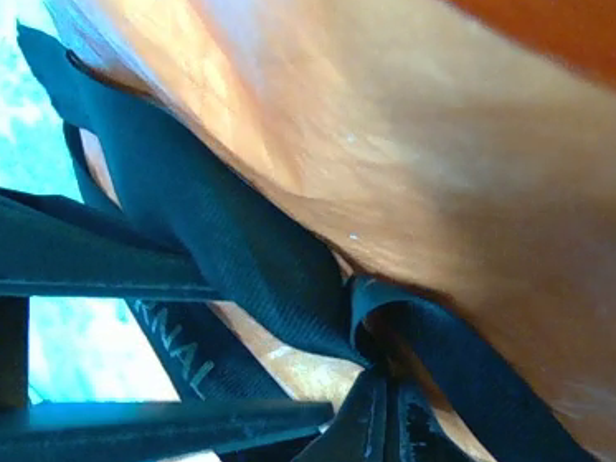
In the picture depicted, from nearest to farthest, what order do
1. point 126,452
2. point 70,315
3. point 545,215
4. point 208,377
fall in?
point 545,215 < point 126,452 < point 208,377 < point 70,315

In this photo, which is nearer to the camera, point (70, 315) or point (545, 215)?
point (545, 215)

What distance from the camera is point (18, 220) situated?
130 mm

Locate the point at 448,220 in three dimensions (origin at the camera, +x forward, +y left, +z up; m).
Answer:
(0.120, -0.024, 0.002)

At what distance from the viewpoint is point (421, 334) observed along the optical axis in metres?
0.131

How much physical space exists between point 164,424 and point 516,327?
0.068 m

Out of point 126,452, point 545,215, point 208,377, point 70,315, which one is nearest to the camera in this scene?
point 545,215

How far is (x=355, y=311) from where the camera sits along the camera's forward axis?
0.450 feet

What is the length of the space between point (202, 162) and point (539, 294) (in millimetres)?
72

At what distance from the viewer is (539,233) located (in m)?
0.112

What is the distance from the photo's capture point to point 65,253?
0.132 m

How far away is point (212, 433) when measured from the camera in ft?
0.450

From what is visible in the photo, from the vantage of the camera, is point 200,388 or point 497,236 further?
point 200,388

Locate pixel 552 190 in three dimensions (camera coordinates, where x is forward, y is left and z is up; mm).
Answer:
(107, -38, 6)

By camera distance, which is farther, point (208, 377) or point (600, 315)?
point (208, 377)

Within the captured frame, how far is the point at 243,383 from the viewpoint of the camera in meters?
0.181

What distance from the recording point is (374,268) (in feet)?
0.451

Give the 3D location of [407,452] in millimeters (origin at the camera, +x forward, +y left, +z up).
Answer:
(94, -14, -30)

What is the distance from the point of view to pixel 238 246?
139 mm

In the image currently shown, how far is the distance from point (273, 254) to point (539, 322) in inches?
2.03

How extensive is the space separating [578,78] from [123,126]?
0.099m

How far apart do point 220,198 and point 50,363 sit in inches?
17.82
